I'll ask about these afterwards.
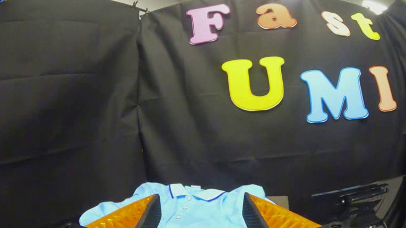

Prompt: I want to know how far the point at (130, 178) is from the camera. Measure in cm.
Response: 77.5 centimeters

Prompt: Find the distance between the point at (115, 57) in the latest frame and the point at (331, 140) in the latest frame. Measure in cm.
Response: 124.6 centimeters

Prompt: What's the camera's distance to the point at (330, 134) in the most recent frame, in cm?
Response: 70.4 centimeters

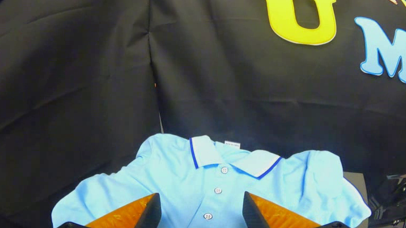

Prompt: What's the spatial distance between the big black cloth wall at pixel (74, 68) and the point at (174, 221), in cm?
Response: 60.2 centimeters

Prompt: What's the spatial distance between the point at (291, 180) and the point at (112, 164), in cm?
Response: 67.4 centimeters

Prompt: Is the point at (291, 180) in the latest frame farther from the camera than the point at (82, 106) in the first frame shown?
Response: no

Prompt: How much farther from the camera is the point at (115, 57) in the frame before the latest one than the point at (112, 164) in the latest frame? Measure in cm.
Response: 19.6 centimeters

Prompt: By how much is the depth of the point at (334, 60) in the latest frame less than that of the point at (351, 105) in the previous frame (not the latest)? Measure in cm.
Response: 13.8 centimeters

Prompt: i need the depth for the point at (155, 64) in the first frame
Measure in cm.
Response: 94.4 centimeters

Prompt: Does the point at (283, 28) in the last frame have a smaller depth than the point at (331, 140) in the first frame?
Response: yes

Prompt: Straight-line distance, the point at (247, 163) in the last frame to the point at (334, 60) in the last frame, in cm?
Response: 64.2 centimeters

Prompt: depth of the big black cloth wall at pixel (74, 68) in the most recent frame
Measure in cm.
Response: 45.5 centimeters

